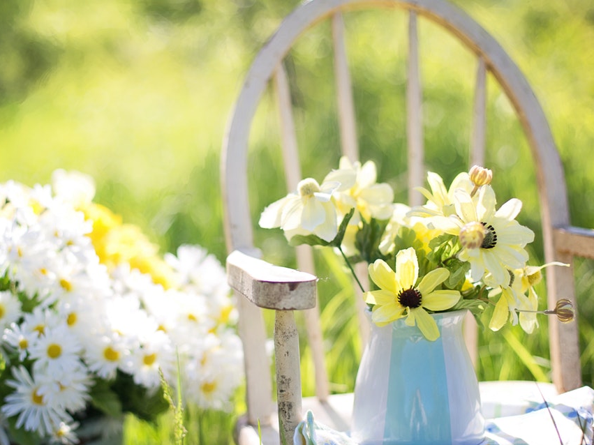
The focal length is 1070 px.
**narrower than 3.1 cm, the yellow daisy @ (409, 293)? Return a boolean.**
False

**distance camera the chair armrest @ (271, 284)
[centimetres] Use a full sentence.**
The estimated depth of the chair armrest @ (271, 284) from the camera is 92 cm.

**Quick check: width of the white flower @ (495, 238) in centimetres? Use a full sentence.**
A gripper closing on the white flower @ (495, 238) needs an opening of about 9 cm.

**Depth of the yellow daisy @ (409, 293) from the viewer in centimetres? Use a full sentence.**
In this image, the depth of the yellow daisy @ (409, 293) is roughly 93 cm.

